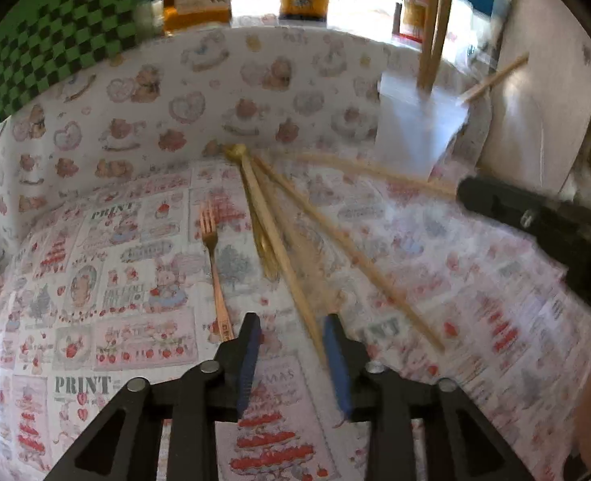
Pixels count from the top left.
(1) how far away is the surface at (251, 194) from the camera in this shot
A. 8 in
B. 15 in
Solution: A. 8 in
(2) Which has the larger distance to the camera, the surface at (222, 52) or the surface at (416, 71)?
A. the surface at (222, 52)
B. the surface at (416, 71)
Solution: B. the surface at (416, 71)
(3) Find the distance between the surface at (409, 348) and the surface at (251, 194).
A. 7 in
B. 12 in
C. 4 in
Solution: A. 7 in
(4) quick check: the surface at (295, 376) or the surface at (383, 282) closer to cam?
A. the surface at (295, 376)
B. the surface at (383, 282)
Solution: A. the surface at (295, 376)
(5) distance the surface at (82, 245) and the surface at (295, 376)
A. 17 in
B. 8 in
Solution: B. 8 in
(6) Which is closest to the camera between the surface at (409, 348) and the surface at (82, 245)?
A. the surface at (409, 348)
B. the surface at (82, 245)
Solution: A. the surface at (409, 348)
(7) distance the surface at (416, 71) and the surface at (383, 282)
A. 12 in
B. 19 in
C. 30 in
Solution: A. 12 in
